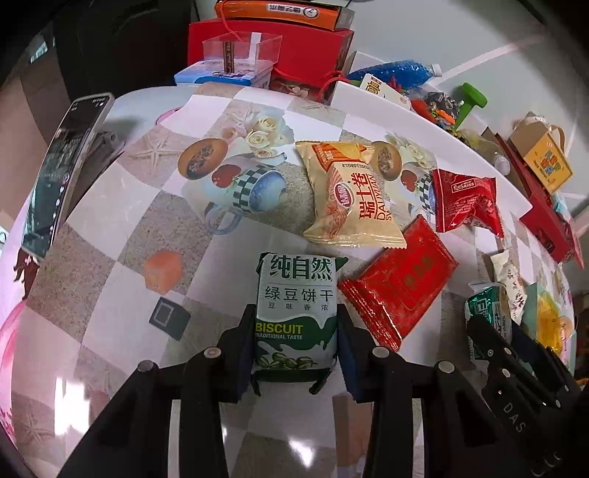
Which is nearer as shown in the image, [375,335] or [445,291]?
[375,335]

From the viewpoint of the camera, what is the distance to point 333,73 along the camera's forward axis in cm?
26.0

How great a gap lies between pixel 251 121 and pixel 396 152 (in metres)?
0.15

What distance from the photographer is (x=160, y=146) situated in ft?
0.55

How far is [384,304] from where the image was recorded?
137 mm

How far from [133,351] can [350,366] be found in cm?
12.6

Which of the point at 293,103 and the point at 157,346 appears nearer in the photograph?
the point at 157,346

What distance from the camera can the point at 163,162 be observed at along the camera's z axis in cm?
16.3

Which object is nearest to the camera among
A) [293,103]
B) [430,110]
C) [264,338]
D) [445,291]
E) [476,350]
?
[264,338]

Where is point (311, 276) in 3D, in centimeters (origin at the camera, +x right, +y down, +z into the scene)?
(0.9, 1.2, 11.5)

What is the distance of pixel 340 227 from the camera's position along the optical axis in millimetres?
133

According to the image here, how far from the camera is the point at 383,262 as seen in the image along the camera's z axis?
15.0cm

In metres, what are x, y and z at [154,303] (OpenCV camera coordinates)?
(-0.088, 0.032, 0.121)

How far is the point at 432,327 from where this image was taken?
146 millimetres

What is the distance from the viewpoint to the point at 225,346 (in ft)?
0.27

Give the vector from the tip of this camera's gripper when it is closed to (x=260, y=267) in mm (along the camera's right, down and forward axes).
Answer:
(-17, -27, -12)

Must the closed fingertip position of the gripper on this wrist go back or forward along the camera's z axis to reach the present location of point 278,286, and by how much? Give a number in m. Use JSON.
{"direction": "back", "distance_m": 0.020}

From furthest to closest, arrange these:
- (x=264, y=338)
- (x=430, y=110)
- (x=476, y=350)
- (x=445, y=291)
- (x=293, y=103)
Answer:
(x=430, y=110), (x=293, y=103), (x=445, y=291), (x=476, y=350), (x=264, y=338)

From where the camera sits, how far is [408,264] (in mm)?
154

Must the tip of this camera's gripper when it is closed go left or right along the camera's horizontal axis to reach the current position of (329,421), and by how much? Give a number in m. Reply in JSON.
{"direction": "right", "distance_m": 0.022}

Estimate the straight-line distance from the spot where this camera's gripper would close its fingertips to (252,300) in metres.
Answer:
0.03

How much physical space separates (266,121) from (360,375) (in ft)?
0.72

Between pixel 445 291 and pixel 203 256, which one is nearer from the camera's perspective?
pixel 203 256

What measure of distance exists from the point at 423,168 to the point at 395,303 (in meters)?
0.17

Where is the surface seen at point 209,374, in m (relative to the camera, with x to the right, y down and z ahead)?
(-0.028, 0.041, 0.064)

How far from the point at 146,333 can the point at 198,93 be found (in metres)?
0.25

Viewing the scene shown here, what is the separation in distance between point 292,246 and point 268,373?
0.09m
